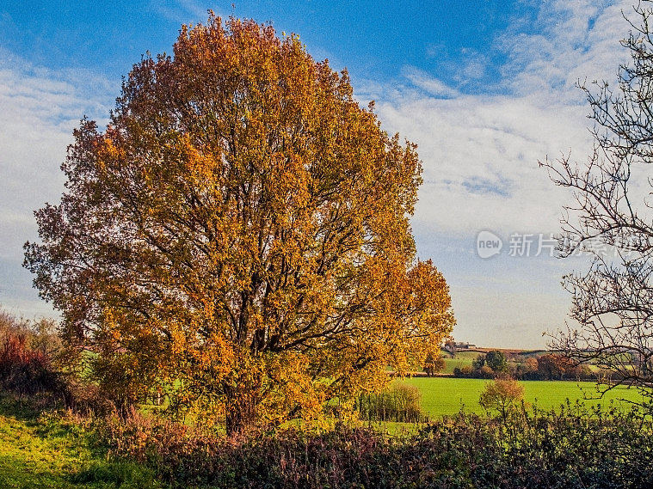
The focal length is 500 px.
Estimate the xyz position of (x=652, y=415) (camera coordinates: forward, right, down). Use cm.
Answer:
(761, 490, 257)

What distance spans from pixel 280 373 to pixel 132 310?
4.64 metres

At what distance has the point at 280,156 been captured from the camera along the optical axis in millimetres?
15694

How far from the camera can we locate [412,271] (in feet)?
54.3

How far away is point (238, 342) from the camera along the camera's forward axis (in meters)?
15.2

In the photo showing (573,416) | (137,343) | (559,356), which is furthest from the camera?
(137,343)

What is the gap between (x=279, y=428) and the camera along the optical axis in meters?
12.7

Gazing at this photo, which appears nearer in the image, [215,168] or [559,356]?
[559,356]

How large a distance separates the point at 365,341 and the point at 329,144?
20.7 ft

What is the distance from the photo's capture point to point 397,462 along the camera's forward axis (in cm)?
833

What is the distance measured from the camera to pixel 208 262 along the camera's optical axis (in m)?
15.0

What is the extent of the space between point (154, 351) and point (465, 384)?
41.4 meters

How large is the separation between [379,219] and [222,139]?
5.76 metres

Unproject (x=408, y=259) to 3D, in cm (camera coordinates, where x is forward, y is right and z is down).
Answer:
(1755, 284, 51)

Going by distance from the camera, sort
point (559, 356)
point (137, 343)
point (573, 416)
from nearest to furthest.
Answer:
1. point (559, 356)
2. point (573, 416)
3. point (137, 343)

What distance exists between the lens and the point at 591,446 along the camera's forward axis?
8.56 metres

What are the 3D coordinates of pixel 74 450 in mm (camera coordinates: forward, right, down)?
(13187, -6610, 5412)

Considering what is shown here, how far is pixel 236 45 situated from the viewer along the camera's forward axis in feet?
54.8

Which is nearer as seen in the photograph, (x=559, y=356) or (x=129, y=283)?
(x=559, y=356)

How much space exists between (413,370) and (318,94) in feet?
32.3

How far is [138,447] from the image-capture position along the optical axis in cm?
1289

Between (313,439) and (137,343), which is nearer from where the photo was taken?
(313,439)

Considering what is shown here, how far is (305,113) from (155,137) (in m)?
4.65
